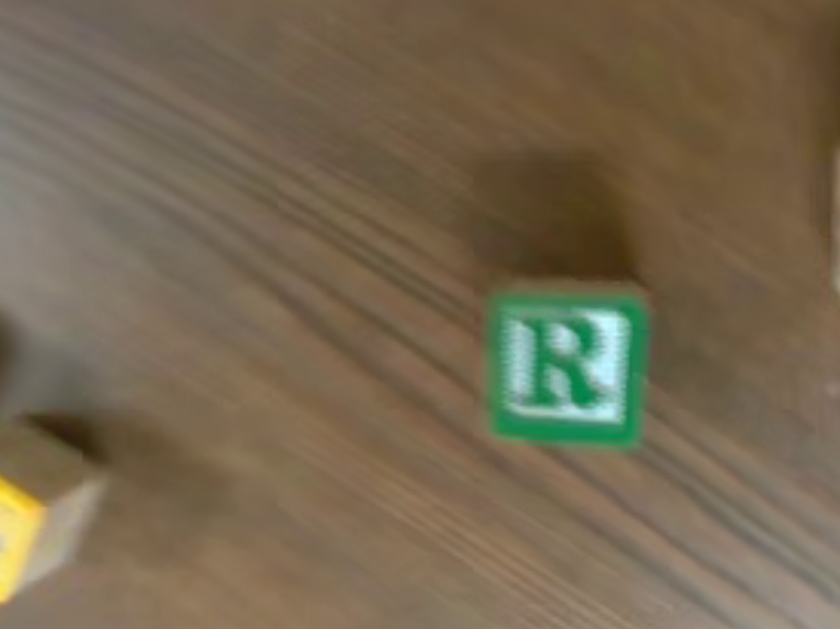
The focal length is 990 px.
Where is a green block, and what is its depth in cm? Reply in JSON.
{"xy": [566, 337], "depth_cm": 19.9}
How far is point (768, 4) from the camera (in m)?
0.21
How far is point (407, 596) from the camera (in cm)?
24.9
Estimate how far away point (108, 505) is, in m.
0.26
